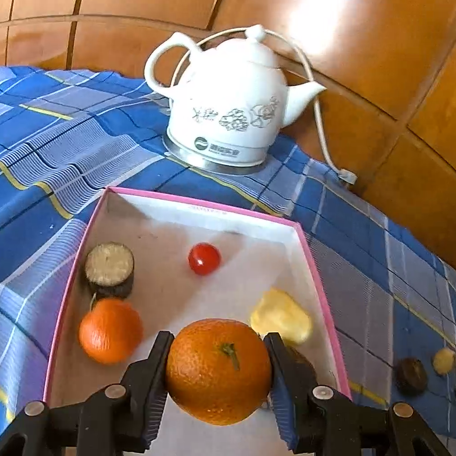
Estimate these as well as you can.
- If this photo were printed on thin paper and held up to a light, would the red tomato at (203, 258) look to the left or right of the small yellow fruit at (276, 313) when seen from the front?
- left
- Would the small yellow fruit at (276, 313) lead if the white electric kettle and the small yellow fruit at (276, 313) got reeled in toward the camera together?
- yes
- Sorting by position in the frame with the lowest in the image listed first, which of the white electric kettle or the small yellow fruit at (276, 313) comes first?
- the small yellow fruit
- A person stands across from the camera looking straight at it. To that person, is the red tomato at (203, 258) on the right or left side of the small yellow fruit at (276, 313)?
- right
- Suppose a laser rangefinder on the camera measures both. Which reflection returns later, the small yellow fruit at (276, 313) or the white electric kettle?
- the white electric kettle
